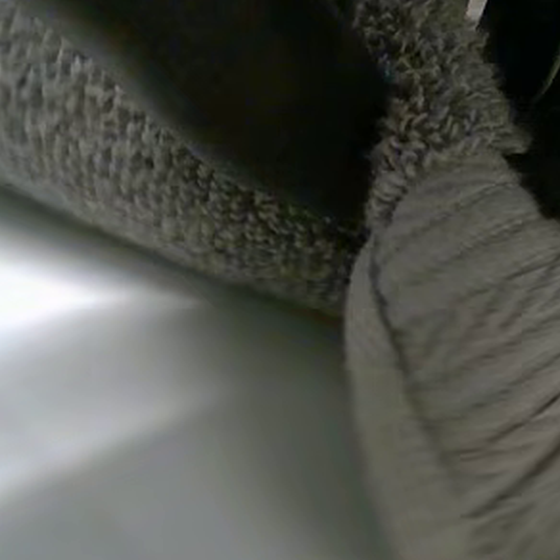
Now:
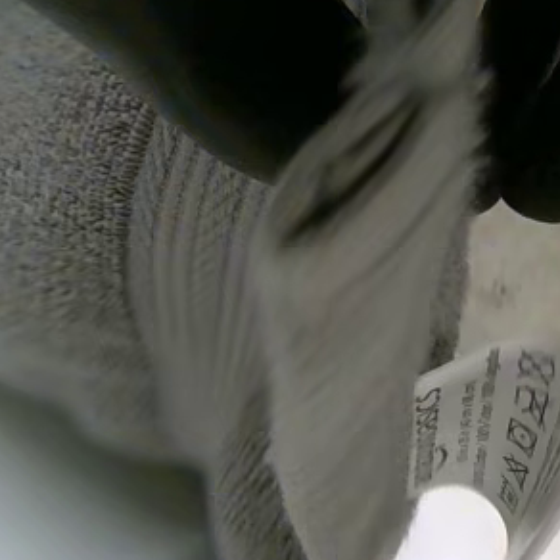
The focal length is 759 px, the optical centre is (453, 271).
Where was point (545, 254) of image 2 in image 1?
out of view
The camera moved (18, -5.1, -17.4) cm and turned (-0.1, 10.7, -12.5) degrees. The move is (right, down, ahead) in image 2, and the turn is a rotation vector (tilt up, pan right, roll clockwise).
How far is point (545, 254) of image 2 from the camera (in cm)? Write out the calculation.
Same point in image 1: out of view, so can't triangulate
Depth ≈ 70.4 cm
